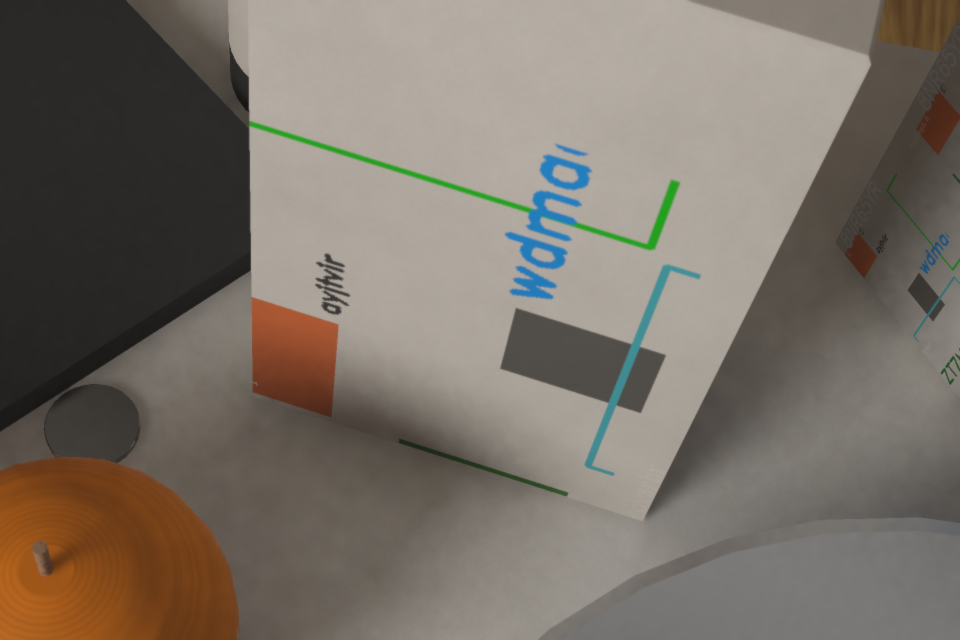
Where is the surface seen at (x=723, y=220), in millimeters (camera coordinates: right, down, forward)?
(41, -17, 271)

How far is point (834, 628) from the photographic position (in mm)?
338

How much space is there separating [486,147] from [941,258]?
0.154m

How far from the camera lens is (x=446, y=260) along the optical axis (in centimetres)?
30.5

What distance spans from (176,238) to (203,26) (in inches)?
2.93

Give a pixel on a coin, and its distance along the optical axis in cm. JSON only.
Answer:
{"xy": [92, 424], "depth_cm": 36.6}

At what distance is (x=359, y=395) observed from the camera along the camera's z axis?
0.360 m

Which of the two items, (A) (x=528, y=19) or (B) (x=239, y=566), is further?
(B) (x=239, y=566)

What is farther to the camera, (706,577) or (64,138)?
(64,138)

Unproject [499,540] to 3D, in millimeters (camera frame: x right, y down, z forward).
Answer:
(4, 50, 365)

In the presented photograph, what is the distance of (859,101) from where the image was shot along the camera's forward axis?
0.445m

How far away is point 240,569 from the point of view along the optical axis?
354mm

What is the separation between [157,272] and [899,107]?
8.21 inches

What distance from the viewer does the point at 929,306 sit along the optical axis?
0.393 meters

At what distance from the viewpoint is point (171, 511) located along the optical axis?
1.000ft

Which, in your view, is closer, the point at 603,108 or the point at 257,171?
the point at 603,108

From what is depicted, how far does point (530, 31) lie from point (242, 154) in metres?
0.169

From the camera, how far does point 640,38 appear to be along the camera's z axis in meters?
0.240
